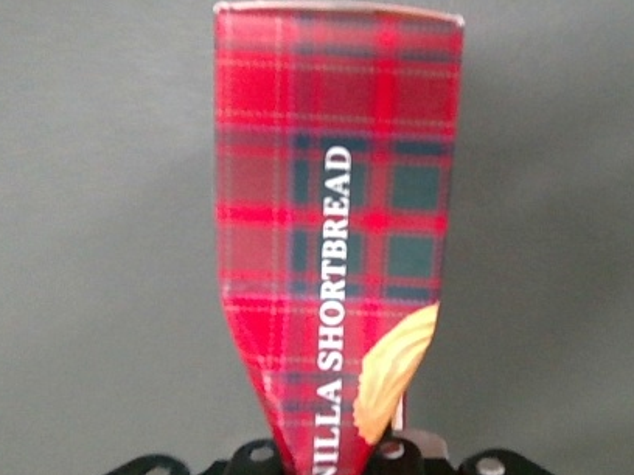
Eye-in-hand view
From the camera's viewpoint, the farther of the spot at pixel 502,95 and the box near 337,199 is the spot at pixel 502,95.
From the camera's viewpoint, the farther of the spot at pixel 543,228 and the spot at pixel 351,19 is the spot at pixel 543,228.
From the camera's viewpoint, the farther of the spot at pixel 569,65 and the spot at pixel 117,244 is the spot at pixel 117,244.
By my estimate, the spot at pixel 588,239 is 0.286 meters from the camera.
Measured in 3D, the distance from the spot at pixel 502,95 to the box near 337,199 is 0.194 meters.
distance from the spot at pixel 588,239 to the spot at pixel 543,228 is roughly 0.023 meters
The spot at pixel 351,19 and the spot at pixel 539,322 sit about 0.243 meters from each other.
